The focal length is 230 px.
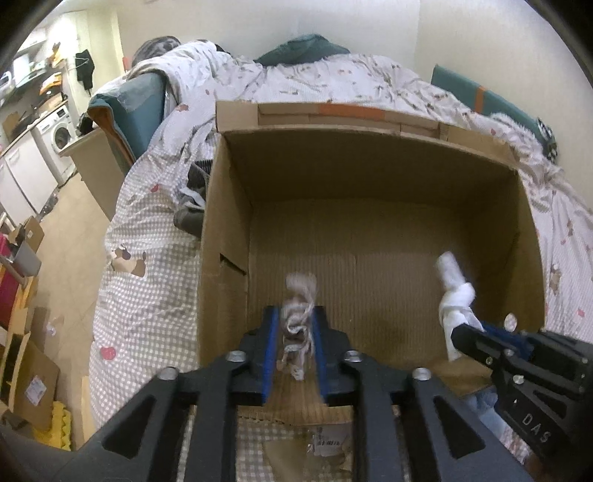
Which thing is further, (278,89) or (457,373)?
(278,89)

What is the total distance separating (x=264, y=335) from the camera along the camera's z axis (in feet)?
0.304

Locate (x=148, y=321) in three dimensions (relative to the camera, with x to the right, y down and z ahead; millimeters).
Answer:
(-159, 76, 205)

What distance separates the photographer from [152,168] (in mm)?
344

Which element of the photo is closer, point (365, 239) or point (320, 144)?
point (320, 144)

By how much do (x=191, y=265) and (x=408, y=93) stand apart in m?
1.131

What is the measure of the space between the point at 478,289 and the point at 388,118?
26.6 centimetres

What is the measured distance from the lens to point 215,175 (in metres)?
0.133

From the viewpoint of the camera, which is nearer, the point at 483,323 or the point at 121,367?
the point at 483,323

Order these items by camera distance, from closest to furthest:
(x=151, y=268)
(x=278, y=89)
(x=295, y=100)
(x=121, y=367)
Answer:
1. (x=121, y=367)
2. (x=151, y=268)
3. (x=295, y=100)
4. (x=278, y=89)

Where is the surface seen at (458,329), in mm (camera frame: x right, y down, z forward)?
(112, 53, 119)

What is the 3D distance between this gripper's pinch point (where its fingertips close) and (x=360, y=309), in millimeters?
101

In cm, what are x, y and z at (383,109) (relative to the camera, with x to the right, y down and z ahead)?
(13.1, -21.1, 27.1)

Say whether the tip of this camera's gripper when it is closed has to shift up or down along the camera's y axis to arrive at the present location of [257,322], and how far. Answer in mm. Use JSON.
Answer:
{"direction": "down", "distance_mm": 30}

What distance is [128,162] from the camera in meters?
0.358

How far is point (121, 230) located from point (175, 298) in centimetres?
17.0

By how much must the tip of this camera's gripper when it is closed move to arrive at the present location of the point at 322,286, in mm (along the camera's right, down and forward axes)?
(28, -2, 83)

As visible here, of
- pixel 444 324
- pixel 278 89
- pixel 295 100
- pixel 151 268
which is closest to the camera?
pixel 444 324

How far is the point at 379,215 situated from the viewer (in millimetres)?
231

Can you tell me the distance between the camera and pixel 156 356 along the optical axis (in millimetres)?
184

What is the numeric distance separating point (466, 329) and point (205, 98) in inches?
28.62

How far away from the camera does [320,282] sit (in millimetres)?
215

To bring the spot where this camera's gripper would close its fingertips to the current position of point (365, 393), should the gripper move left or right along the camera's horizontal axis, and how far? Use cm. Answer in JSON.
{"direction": "right", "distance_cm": 2.2}

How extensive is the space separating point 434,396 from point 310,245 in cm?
18.4

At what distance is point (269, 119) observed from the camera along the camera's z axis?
0.282 meters

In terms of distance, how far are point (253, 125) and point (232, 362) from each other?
10.68 inches

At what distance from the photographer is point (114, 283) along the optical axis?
239mm
